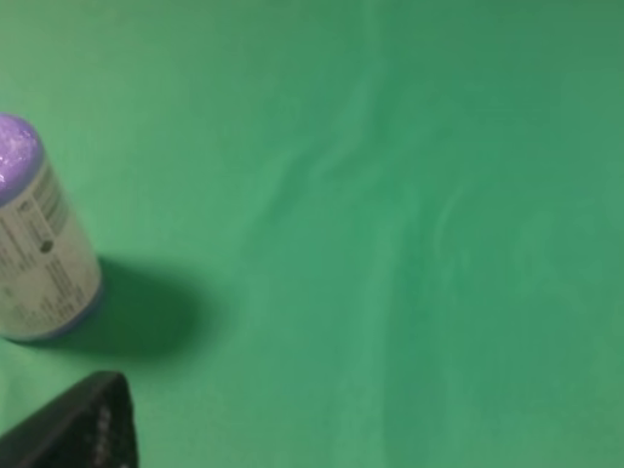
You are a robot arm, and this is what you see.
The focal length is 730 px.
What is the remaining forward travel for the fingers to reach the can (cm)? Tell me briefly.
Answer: It's 22.5 centimetres.
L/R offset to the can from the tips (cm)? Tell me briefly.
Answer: Best guess: 16.7 centimetres left.
